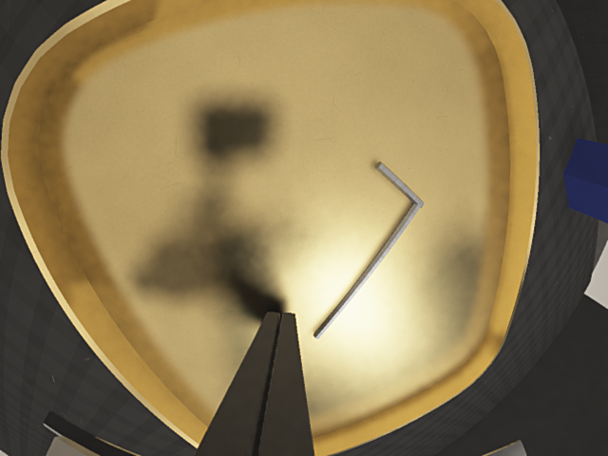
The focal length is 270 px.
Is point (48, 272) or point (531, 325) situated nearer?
point (48, 272)

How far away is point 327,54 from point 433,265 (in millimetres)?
99

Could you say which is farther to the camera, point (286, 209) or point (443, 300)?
point (443, 300)

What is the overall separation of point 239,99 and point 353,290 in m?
0.080

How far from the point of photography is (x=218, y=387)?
107 mm

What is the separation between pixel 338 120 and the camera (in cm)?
8.0

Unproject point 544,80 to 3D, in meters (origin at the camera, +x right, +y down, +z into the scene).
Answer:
(0.153, -0.094, 0.099)

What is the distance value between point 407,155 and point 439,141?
0.68 inches

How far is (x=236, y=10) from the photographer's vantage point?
0.060 metres

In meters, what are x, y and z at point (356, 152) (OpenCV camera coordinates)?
(0.018, -0.025, 0.086)

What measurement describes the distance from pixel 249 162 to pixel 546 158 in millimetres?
184

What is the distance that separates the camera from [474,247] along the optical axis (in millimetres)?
117

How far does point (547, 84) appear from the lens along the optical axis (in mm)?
101

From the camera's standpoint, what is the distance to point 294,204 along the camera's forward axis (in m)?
0.087

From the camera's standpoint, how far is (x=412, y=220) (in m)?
0.101

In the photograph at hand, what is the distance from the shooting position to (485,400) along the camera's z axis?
24.2 cm

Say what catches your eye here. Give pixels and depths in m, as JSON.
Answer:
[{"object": "hex key", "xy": [382, 252], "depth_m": 0.099}, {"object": "tray", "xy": [281, 195], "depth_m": 0.085}, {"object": "cube", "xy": [588, 179], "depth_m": 0.109}]

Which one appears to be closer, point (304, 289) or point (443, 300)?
point (304, 289)
